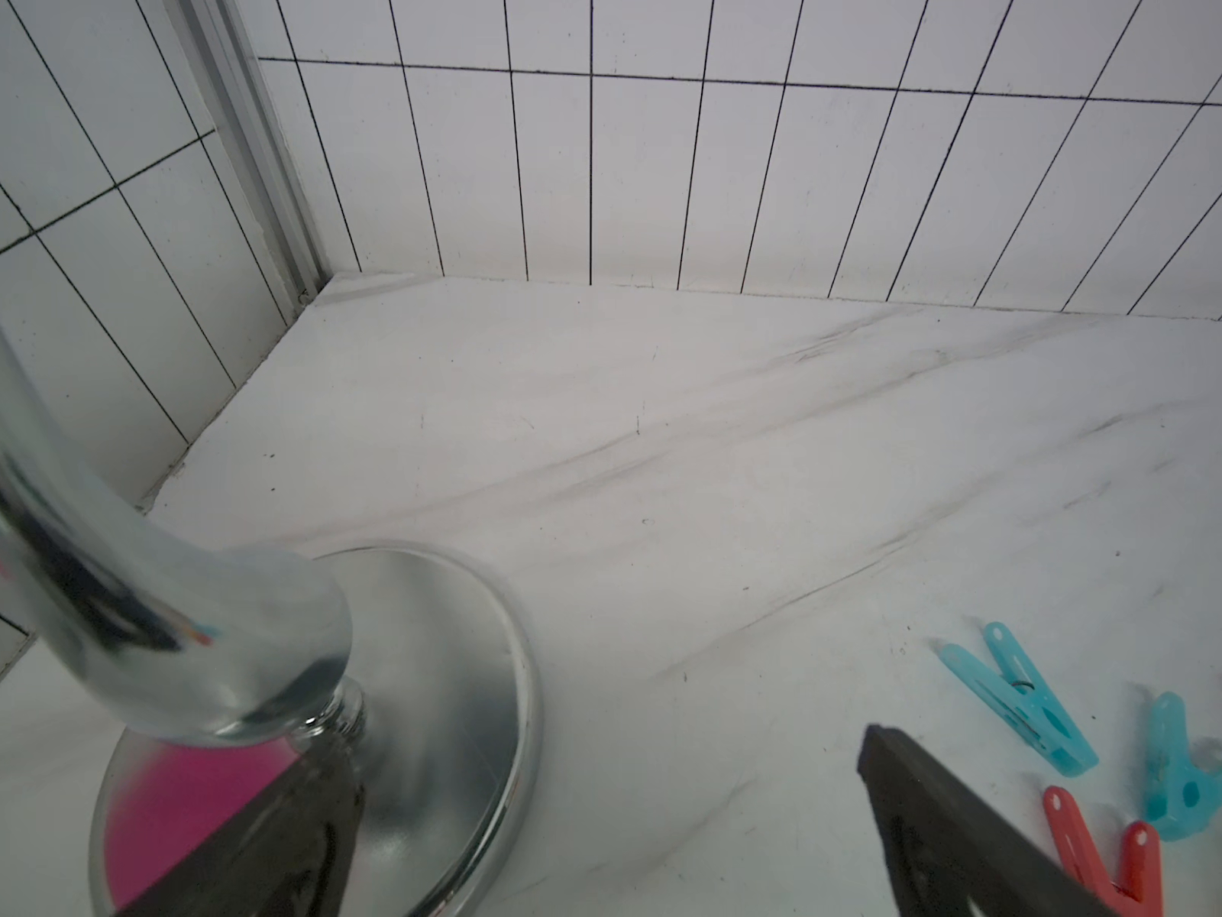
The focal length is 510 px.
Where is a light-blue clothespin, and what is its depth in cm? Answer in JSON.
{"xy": [1013, 692], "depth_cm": 20.7}
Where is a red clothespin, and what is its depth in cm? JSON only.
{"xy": [1141, 851], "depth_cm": 17.8}
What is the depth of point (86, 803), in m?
0.182
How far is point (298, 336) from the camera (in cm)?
36.9
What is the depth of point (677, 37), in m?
0.336
